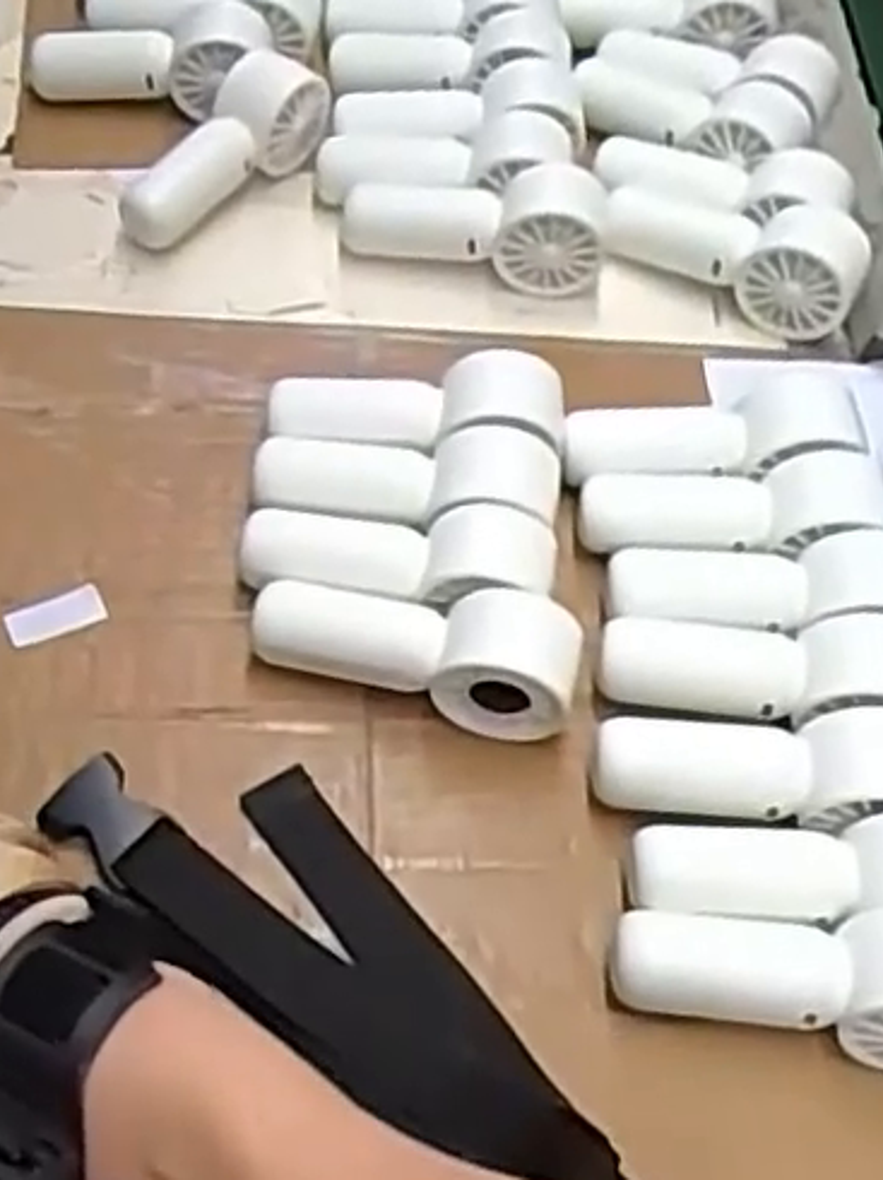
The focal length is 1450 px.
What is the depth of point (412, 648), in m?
0.480
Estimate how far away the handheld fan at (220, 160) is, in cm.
63.5
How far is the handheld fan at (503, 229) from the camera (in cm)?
61.6
